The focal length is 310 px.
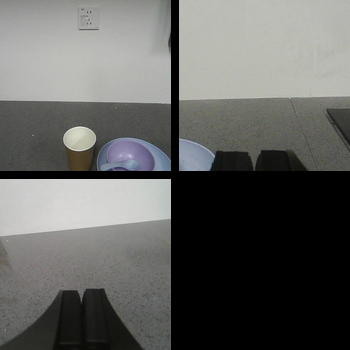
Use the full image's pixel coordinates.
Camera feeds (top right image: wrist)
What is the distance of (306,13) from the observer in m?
0.674

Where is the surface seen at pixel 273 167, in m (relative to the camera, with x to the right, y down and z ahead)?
(0.003, 0.026, 0.099)

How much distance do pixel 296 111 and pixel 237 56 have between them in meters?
0.184

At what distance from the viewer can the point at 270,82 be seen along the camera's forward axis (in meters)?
0.706

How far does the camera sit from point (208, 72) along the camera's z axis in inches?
27.37

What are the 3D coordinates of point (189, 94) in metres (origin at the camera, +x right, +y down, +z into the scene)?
(-0.171, 0.022, 0.705)

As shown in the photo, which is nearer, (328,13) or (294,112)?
(294,112)

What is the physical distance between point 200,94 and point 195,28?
14.9 cm

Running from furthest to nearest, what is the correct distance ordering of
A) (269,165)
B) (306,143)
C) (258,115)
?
(258,115) → (306,143) → (269,165)

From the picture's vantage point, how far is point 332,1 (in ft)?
2.200

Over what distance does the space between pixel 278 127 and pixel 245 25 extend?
0.253 m

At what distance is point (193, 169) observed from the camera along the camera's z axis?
37.3 centimetres

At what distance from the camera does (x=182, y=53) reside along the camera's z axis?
0.684 meters

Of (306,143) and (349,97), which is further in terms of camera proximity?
(349,97)

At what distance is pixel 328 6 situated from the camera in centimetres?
67.3

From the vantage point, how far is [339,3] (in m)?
0.673

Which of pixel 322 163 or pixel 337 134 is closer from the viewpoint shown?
pixel 322 163

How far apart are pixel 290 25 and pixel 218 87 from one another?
0.213m

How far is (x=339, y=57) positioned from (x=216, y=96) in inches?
11.46

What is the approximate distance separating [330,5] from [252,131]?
33.4 centimetres

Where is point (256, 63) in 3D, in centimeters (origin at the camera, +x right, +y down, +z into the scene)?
(-1.8, -4.9, 69.4)

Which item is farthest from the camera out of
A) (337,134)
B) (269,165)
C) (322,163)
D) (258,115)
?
(258,115)

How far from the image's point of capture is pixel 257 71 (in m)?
0.699
